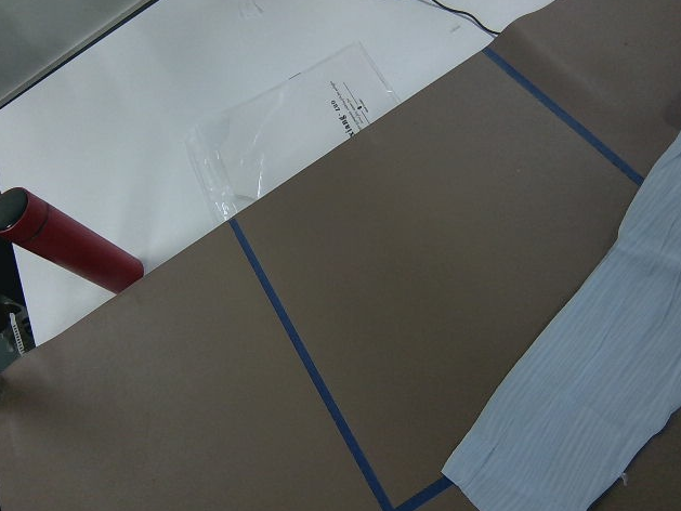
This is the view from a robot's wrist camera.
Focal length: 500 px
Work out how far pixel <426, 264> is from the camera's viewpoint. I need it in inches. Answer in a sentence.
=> In camera coordinates, pixel <426, 264> has a depth of 22.0 inches.
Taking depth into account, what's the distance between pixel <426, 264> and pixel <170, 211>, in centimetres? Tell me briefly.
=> Straight-line distance, pixel <426, 264> to pixel <170, 211>: 47.1 centimetres.
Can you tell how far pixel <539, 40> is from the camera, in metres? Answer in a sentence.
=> Pixel <539, 40> is at a depth of 0.637 metres.
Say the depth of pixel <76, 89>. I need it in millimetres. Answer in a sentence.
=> Pixel <76, 89> sits 1040 millimetres from the camera.
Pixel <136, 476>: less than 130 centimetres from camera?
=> yes
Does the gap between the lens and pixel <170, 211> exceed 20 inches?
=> yes
